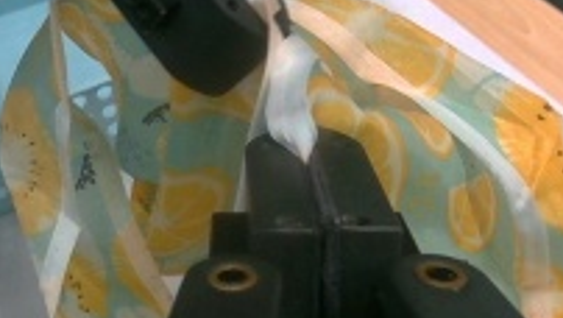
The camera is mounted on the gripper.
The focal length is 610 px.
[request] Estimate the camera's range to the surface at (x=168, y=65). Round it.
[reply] 11 centimetres
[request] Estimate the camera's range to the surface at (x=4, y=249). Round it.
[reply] 34 centimetres
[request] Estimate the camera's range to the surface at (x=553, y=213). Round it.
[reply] 15 centimetres
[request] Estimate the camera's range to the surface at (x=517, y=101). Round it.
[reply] 16 centimetres
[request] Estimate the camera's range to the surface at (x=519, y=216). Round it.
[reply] 15 centimetres
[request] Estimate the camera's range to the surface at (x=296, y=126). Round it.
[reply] 11 centimetres
